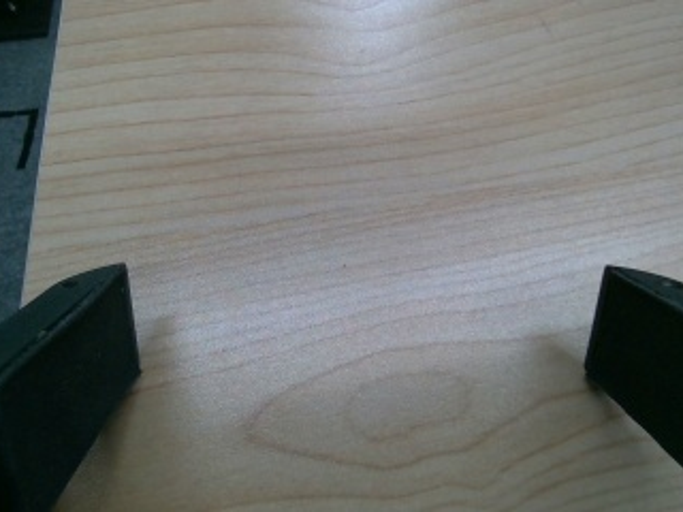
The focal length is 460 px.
Question: how far is pixel 231,214 from pixel 329,464 in real life
Report lengths in cm.
Answer: 6.0 cm

Question: Camera-to-pixel 280,37 range in cm?
Answer: 13.8 cm

Question: How far is pixel 547,378 from me, looking through this camera in cm?
Answer: 9.7 cm

Question: At what distance from the camera does pixel 295,212 appear in cm?
Answer: 11.2 cm

Question: Find the distance between pixel 231,214 and the camera. Report lengths in cm.
Answer: 11.0 cm

Question: Say the depth of pixel 329,464. Report lengths in cm.
Answer: 8.8 cm

Question: Estimate the distance that separates pixel 295,212 and pixel 280,37. Report lengths in cm.
Answer: 6.2 cm

Question: Please determine how far apart pixel 547,378 and pixel 380,404 are. Report lengths in cm.
Answer: 3.5 cm

